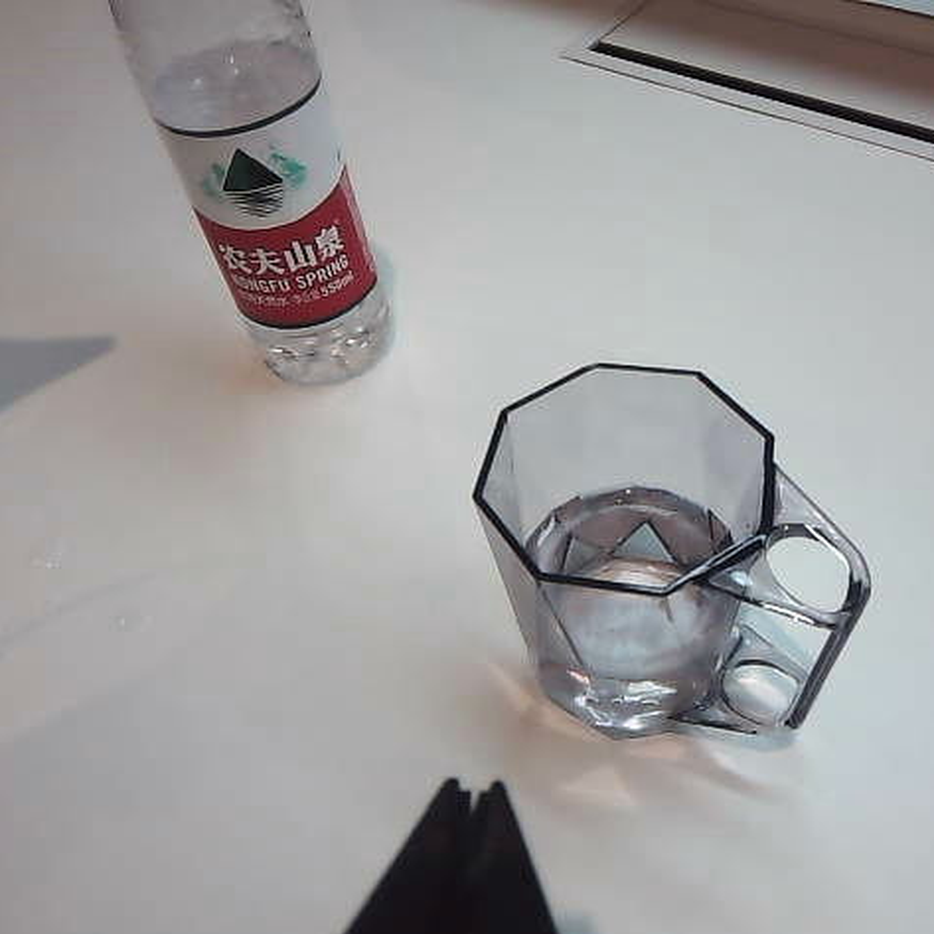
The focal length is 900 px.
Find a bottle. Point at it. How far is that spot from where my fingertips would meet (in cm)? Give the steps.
Where the fingertips would meet: at (478, 820), depth ~ 9.6 cm
Bottle: at (228, 77), depth ~ 29.7 cm
Ahead = object depth - fingertip depth = 29.7 - 9.6 = 20.1 cm
Right of the fingertips ~ -10.1 cm
Down from the fingertips ~ -16.7 cm
Straight-line distance = sqrt(ahead**2 + right**2 + down**2) = sqrt(20.1**2 + (-10.1)**2 + (-16.7)**2) = 28.0 cm
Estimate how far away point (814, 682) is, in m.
0.252
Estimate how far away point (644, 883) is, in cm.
26.7
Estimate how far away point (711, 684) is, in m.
0.285
